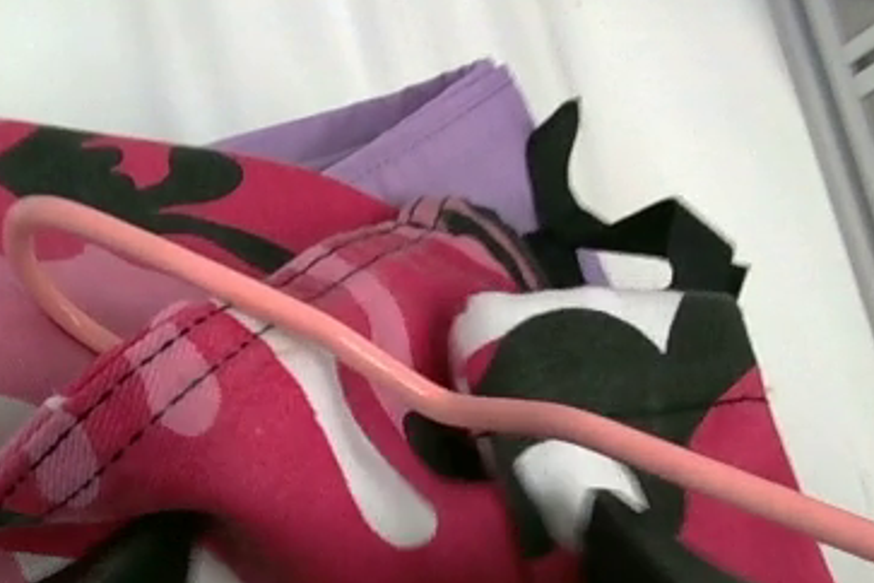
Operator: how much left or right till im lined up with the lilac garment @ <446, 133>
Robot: Right 1.5cm
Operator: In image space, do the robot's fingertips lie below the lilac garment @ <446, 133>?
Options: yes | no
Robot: yes
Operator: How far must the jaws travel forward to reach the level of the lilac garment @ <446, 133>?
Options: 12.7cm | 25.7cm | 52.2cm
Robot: 12.7cm
